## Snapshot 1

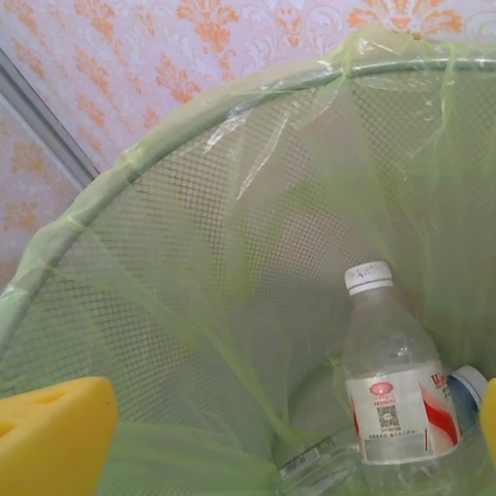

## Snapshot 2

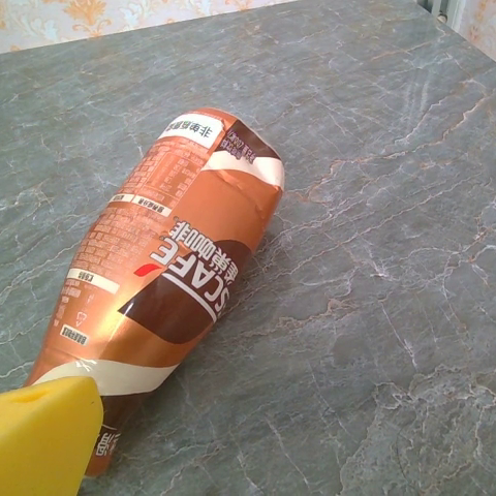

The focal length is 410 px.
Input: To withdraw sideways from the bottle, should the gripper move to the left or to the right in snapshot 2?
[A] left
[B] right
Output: B
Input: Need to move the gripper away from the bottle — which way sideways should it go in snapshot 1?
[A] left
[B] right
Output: A
